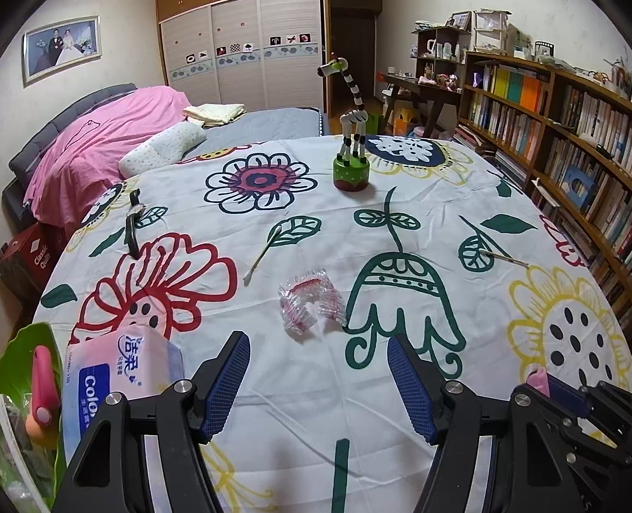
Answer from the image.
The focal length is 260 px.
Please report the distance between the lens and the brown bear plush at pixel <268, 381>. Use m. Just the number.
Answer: Can't see any brown bear plush.
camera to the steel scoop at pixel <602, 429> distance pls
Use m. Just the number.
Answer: Not in this picture.
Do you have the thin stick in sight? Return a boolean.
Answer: True
